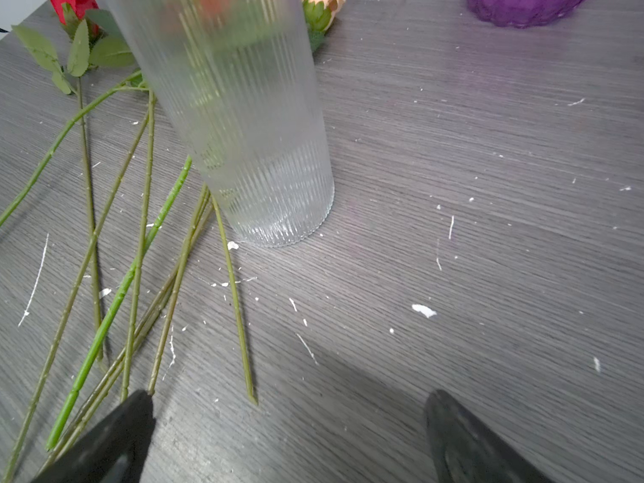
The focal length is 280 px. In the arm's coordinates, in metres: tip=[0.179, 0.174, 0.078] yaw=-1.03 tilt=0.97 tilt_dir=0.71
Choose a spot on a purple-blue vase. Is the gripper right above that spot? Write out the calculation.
Purple-blue vase: pixel (522, 6)
Spot straight below the gripper: (320, 403)
Error right in the picture ≈ 0.187 m
Error up in the picture ≈ 0.274 m
Picture right, in the arm's axes = (cos(yaw), sin(yaw)) = (cos(-1.03), sin(-1.03)) = (0.515, -0.857)
Picture up, in the arm's axes = (-sin(yaw), cos(yaw)) = (0.857, 0.515)
Move = error right × picture right + error up × picture up = 0.187 × (0.515, -0.857) + 0.274 × (0.857, 0.515) = (0.331, -0.019) m
Goal = tip + move = (0.179, 0.174) + (0.331, -0.019) = (0.510, 0.155) m
Length of the move = √(0.331² + (-0.019)²) = 0.332 m
Lined up (within 0.02 m)? 0.332 ≥ 0.02, so no
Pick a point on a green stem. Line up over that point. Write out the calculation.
Green stem: pixel (239, 322)
Spot straight below the gripper: (320, 403)
Error right in the picture ≈ -0.051 m
Error up in the picture ≈ 0.045 m
Picture right, in the arm's axes = (cos(yaw), sin(yaw)) = (cos(-1.03), sin(-1.03)) = (0.515, -0.857)
Picture up, in the arm's axes = (-sin(yaw), cos(yaw)) = (0.857, 0.515)
Move = error right × picture right + error up × picture up = -0.051 × (0.515, -0.857) + 0.045 × (0.857, 0.515) = (0.012, 0.067) m
Goal = tip + move = (0.179, 0.174) + (0.012, 0.067) = (0.191, 0.241) m
Length of the move = √(0.012² + 0.067²) = 0.068 m
Lined up before moving (within 0.02 m)? 0.068 ≥ 0.02, so no
